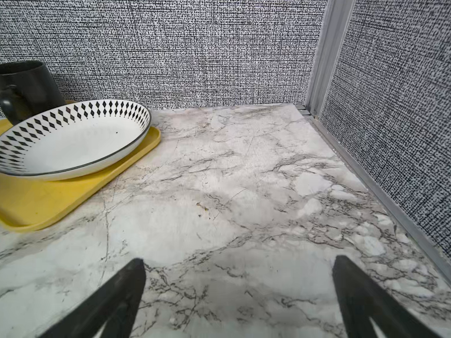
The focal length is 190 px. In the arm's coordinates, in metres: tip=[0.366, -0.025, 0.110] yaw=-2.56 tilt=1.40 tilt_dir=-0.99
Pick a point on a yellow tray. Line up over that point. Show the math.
Yellow tray: at (26, 205)
Going straight down, the gripper lands at: (237, 335)
Error right in the picture ≈ -0.265 m
Error up in the picture ≈ 0.112 m
Picture right, in the arm's axes = (cos(yaw), sin(yaw)) = (cos(-2.56), sin(-2.56)) = (-0.836, -0.549)
Picture up, in the arm's axes = (-sin(yaw), cos(yaw)) = (0.549, -0.836)
Move = error right × picture right + error up × picture up = -0.265 × (-0.836, -0.549) + 0.112 × (0.549, -0.836) = (0.283, 0.052) m
New position = tip + move = (0.366, -0.025) + (0.283, 0.052) = (0.649, 0.027) m
Length of the move = √(0.283² + 0.052²) = 0.288 m
Lined up before the move (within 0.02 m)? 0.288 ≥ 0.02, so no
